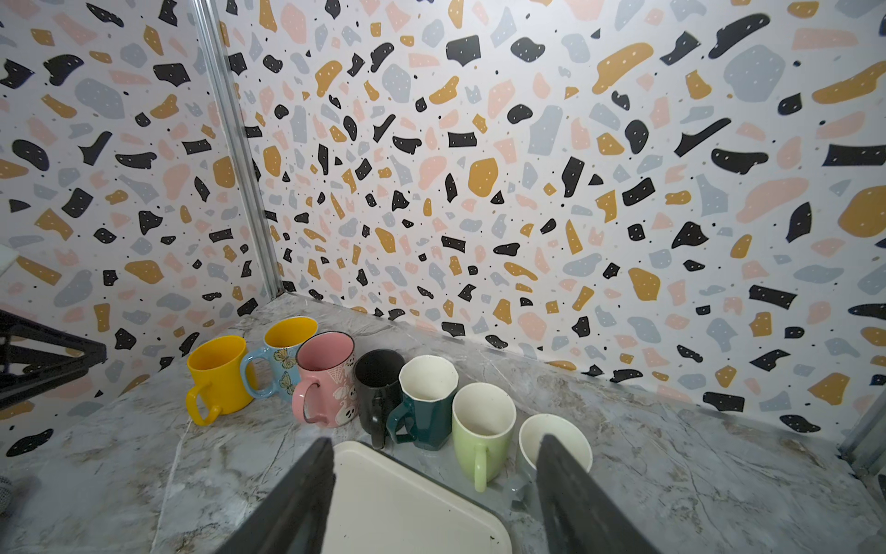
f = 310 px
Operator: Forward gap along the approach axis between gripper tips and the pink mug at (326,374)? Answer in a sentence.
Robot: Measured along the approach axis, the fingertips are short of the pink mug at (326,374) by 0.275 meters.
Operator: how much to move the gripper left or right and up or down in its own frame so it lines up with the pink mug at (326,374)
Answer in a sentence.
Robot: The in-plane displacement from the gripper axis to the pink mug at (326,374) amounts to 0.153 meters left and 0.232 meters down.
